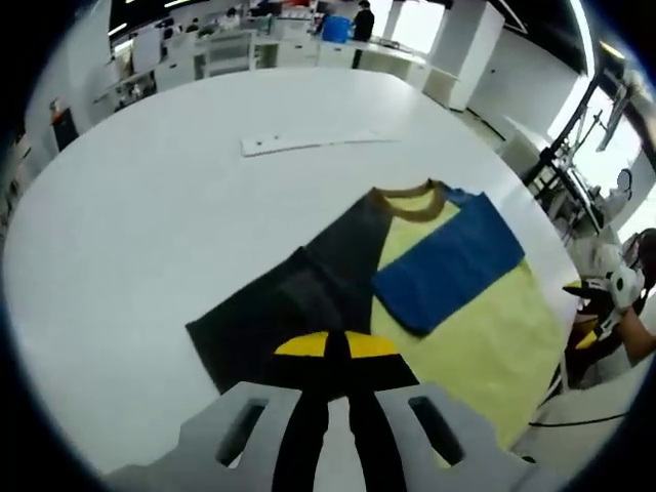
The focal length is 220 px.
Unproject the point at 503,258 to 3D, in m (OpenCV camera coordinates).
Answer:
(0.271, 0.028, 0.275)

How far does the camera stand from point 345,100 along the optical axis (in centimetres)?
49.3

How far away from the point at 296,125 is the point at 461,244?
0.362 metres

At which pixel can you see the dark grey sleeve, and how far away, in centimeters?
(277, 318), 19.1 centimeters

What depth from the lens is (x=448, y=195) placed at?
0.331m

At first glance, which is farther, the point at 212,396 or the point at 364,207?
the point at 364,207

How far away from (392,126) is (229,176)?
0.375 m

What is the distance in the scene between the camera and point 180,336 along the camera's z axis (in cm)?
15.9

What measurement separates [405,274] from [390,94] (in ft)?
2.127

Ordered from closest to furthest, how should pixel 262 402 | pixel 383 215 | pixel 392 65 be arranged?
pixel 262 402 → pixel 383 215 → pixel 392 65

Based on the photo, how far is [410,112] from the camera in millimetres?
532

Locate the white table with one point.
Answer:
[144,205]

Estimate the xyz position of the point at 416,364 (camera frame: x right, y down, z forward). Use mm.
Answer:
(81, 124, 184)

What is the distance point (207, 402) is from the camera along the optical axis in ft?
0.432

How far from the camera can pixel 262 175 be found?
0.949ft

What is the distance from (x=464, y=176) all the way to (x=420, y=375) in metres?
0.396

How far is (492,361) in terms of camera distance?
0.191 metres

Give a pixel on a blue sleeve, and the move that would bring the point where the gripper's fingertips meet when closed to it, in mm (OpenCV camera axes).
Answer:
(451,261), offset (152, -24, 130)

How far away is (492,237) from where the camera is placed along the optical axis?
0.968 ft

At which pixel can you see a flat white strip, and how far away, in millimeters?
[308, 141], 350 millimeters

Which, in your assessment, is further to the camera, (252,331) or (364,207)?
(364,207)
